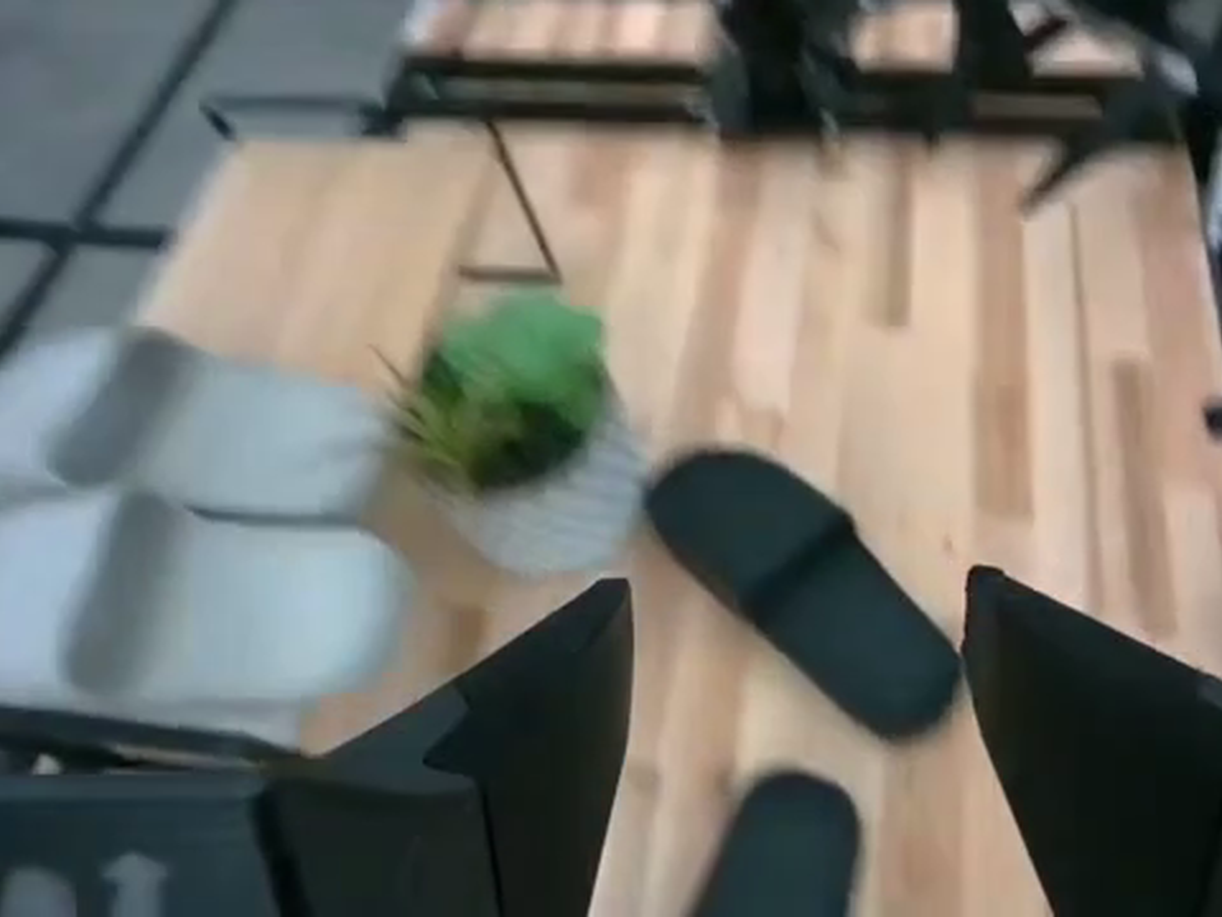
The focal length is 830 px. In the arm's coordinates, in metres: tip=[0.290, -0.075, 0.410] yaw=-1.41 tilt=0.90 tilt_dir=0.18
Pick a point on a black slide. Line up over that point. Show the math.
Black slide: at (749, 526)
Going straight down, the gripper lands at: (760, 879)
Error right in the picture ≈ -0.001 m
Error up in the picture ≈ 0.194 m
Picture right, in the arm's axes = (cos(yaw), sin(yaw)) = (cos(-1.41), sin(-1.41)) = (0.160, -0.987)
Picture up, in the arm's axes = (-sin(yaw), cos(yaw)) = (0.987, 0.160)
Move = error right * picture right + error up * picture up = -0.001 * (0.160, -0.987) + 0.194 * (0.987, 0.160) = (0.191, 0.032) m
Target = tip + move = (0.290, -0.075) + (0.191, 0.032) = (0.481, -0.043) m
Distance to move = sqrt(0.191^2 + 0.032^2) = 0.194 m
Lined up to begin with (within 0.02 m)? 0.194 >= 0.02, so no
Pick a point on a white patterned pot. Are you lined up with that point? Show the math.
White patterned pot: at (546, 526)
Going straight down, the gripper lands at: (760, 879)
Error right in the picture ≈ -0.122 m
Error up in the picture ≈ 0.184 m
Picture right, in the arm's axes = (cos(yaw), sin(yaw)) = (cos(-1.41), sin(-1.41)) = (0.160, -0.987)
Picture up, in the arm's axes = (-sin(yaw), cos(yaw)) = (0.987, 0.160)
Move = error right * picture right + error up * picture up = -0.122 * (0.160, -0.987) + 0.184 * (0.987, 0.160) = (0.162, 0.150) m
Target = tip + move = (0.290, -0.075) + (0.162, 0.150) = (0.452, 0.075) m
Distance to move = sqrt(0.162^2 + 0.150^2) = 0.221 m
Lined up (within 0.02 m)? 0.221 >= 0.02, so no
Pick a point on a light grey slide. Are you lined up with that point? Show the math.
Light grey slide: at (100, 602)
Going straight down, the gripper lands at: (760, 879)
Error right in the picture ≈ -0.294 m
Error up in the picture ≈ 0.098 m
Picture right, in the arm's axes = (cos(yaw), sin(yaw)) = (cos(-1.41), sin(-1.41)) = (0.160, -0.987)
Picture up, in the arm's axes = (-sin(yaw), cos(yaw)) = (0.987, 0.160)
Move = error right * picture right + error up * picture up = -0.294 * (0.160, -0.987) + 0.098 * (0.987, 0.160) = (0.050, 0.306) m
Target = tip + move = (0.290, -0.075) + (0.050, 0.306) = (0.340, 0.231) m
Distance to move = sqrt(0.050^2 + 0.306^2) = 0.310 m
Lined up (within 0.02 m)? 0.310 >= 0.02, so no
